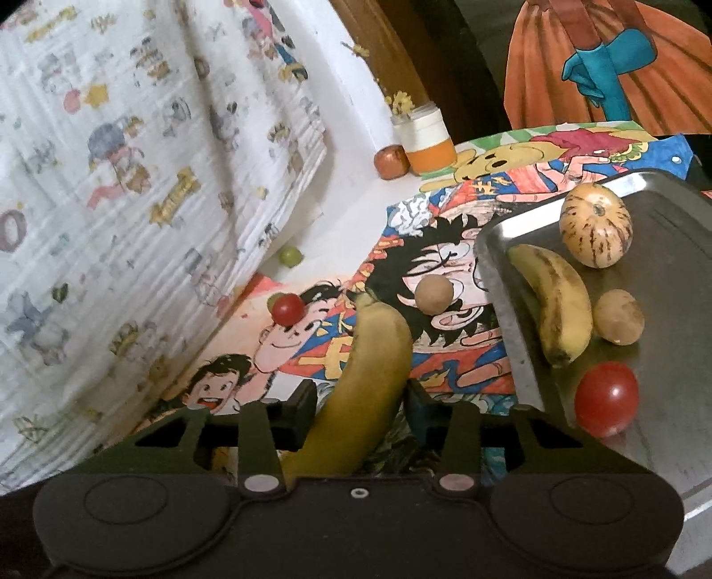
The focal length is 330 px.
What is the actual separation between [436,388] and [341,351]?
0.083 m

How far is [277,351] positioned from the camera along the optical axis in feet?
0.927

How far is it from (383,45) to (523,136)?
0.288 m

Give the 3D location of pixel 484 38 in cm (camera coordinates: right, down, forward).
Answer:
(27.0, -57.8, 50.3)

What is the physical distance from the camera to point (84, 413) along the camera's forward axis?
202mm

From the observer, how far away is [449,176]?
1.489ft

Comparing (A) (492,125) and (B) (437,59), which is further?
(A) (492,125)

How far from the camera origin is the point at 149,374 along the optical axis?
0.256m

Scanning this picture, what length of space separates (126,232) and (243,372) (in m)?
0.169

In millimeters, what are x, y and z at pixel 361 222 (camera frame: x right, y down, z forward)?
(3, -117, 449)

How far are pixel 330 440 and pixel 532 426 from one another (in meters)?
0.074

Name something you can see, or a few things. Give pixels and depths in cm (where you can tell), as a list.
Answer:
- steel tray (668,214)
- white quilted cloth (134,178): 24.0 cm
- green grape (290,256): 41.7 cm
- striped melon (595,225): 15.4 cm
- yellow banana (374,356)
- small brown fruit (619,316): 12.3 cm

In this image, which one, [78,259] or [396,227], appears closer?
[78,259]

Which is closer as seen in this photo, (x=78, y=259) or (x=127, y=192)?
(x=78, y=259)

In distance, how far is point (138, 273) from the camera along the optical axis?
0.821ft

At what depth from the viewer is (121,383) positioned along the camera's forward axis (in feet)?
0.762

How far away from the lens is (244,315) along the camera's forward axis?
13.89 inches

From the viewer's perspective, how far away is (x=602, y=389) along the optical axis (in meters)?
0.100
